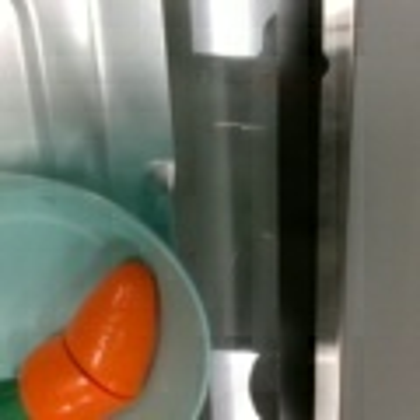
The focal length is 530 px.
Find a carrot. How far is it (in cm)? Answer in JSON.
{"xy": [99, 344], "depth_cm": 19.2}
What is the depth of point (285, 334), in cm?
24.1
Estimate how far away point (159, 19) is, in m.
0.19
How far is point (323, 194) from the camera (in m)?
0.22
